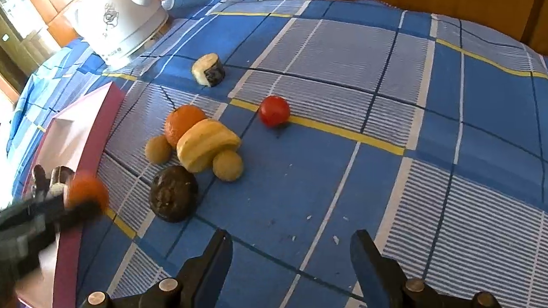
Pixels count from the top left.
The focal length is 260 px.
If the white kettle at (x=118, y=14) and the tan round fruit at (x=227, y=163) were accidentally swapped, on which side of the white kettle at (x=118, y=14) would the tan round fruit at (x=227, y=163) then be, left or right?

Left

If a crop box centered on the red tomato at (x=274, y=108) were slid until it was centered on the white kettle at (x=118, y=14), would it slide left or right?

Left

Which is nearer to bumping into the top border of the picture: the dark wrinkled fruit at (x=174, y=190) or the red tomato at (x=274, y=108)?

The red tomato

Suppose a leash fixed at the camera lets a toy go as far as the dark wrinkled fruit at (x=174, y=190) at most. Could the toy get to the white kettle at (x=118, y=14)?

No

